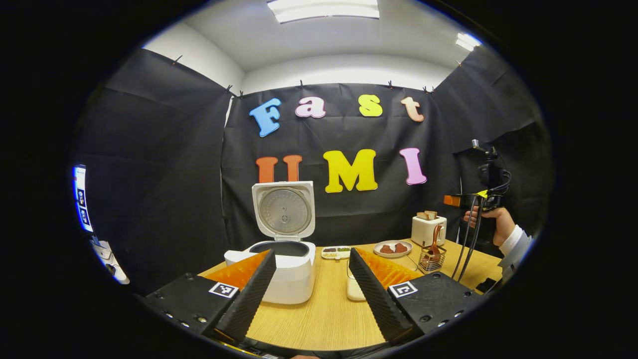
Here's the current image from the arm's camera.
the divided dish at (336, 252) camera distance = 70.7 cm
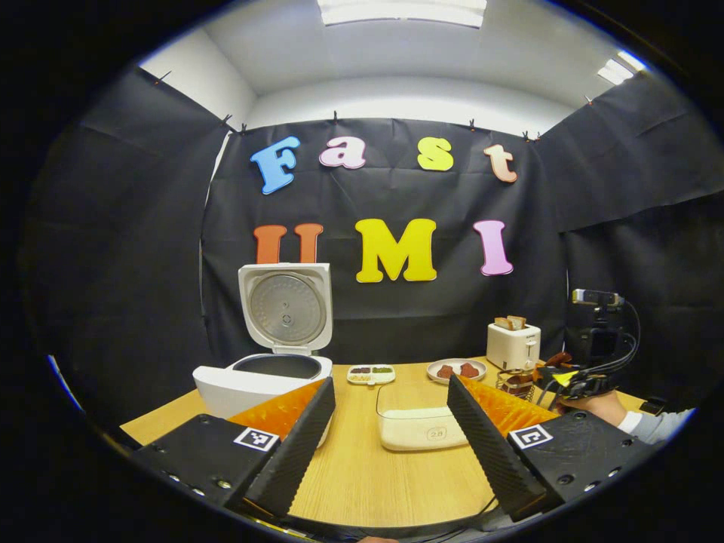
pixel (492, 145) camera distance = 101.0 cm
